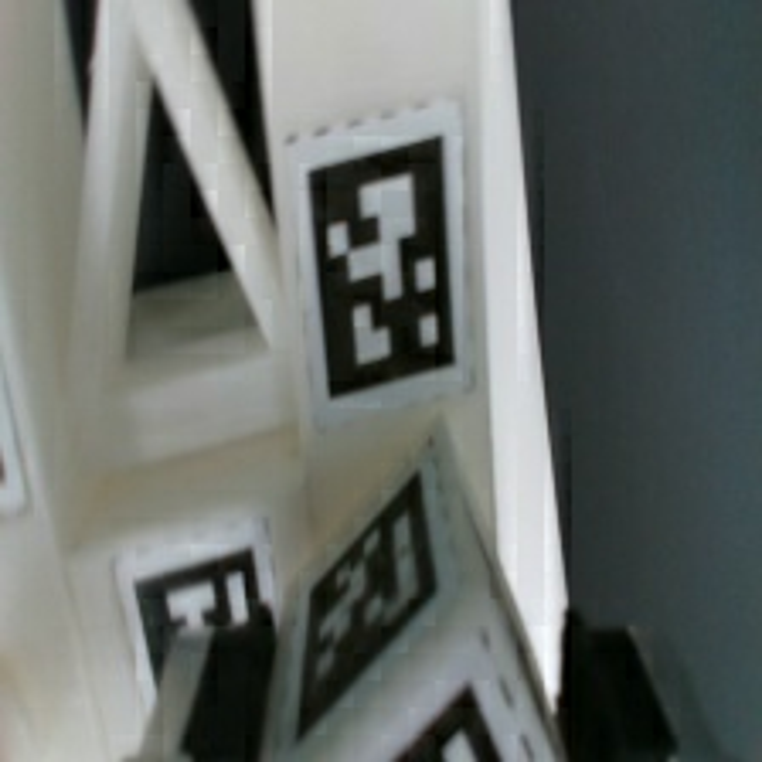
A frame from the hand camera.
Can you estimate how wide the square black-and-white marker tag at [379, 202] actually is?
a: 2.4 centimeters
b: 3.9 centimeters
a
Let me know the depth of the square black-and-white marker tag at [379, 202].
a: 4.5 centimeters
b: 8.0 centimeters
b
